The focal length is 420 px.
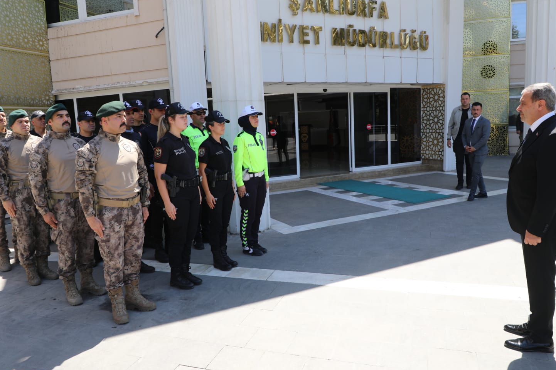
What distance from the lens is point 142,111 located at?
5687mm

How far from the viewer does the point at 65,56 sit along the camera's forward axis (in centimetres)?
935

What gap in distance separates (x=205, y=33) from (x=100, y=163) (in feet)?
17.1

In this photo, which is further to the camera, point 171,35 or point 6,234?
point 171,35

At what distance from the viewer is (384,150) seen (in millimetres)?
12341

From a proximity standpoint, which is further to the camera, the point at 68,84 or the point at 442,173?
the point at 442,173

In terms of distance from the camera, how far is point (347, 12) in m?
9.93

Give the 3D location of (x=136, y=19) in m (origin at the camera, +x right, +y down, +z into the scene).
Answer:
(-2.85, -3.33, 8.56)

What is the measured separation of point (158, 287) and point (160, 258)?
3.12ft

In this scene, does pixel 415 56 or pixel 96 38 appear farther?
pixel 415 56

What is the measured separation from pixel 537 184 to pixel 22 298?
4951mm

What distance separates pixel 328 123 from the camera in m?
11.6

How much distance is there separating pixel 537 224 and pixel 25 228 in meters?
5.15

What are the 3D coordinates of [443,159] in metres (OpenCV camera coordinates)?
(4.74, -0.74, 12.02)

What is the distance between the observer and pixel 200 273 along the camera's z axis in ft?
16.5

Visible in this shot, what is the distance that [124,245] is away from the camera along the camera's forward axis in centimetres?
396

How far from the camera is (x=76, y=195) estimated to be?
14.3 feet

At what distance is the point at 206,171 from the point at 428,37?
8623mm

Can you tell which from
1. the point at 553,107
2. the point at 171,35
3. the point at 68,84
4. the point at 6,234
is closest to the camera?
the point at 553,107

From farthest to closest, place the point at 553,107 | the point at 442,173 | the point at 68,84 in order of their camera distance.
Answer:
the point at 442,173, the point at 68,84, the point at 553,107

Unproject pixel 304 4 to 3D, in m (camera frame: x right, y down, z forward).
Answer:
(0.58, -4.00, 9.33)

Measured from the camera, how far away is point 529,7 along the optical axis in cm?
1026

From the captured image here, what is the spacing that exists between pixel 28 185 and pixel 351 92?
334 inches
